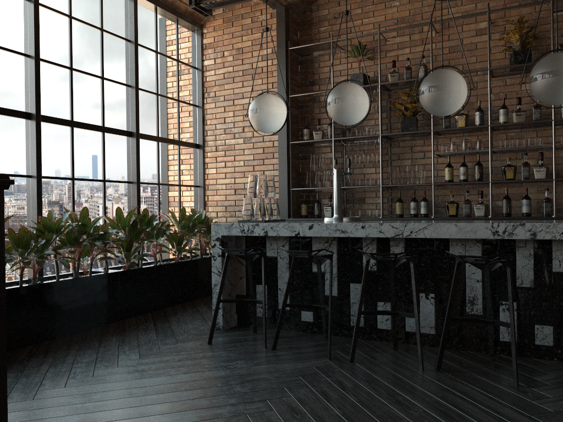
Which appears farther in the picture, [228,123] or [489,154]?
[228,123]

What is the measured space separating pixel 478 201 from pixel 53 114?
4435 mm

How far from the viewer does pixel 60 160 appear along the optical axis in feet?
15.2

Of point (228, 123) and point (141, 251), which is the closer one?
point (141, 251)

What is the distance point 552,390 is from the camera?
2642 mm

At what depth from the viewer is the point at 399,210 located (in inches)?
216

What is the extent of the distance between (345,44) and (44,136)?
361 cm

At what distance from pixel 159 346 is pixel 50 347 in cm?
83

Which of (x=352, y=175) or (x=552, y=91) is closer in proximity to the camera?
(x=552, y=91)

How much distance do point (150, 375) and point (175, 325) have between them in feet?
4.26

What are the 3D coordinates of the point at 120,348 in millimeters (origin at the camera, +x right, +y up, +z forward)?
(-1191, -1013, 3599)

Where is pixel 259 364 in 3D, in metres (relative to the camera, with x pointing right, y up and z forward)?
(-0.15, -1.00, 3.18)

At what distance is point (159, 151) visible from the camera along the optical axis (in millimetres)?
5833

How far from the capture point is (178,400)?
2.59 meters

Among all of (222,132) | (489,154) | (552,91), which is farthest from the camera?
(222,132)

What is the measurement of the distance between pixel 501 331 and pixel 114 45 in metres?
4.61

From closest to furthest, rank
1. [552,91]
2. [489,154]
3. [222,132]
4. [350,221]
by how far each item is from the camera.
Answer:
[552,91] < [350,221] < [489,154] < [222,132]

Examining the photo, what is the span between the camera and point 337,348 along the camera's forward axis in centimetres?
352

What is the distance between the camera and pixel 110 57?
519 cm

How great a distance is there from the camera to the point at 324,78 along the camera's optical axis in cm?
617

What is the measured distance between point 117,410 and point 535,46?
16.4ft

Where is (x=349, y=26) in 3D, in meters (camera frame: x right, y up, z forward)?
(0.83, 2.27, 5.99)

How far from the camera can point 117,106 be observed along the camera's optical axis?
17.3 ft
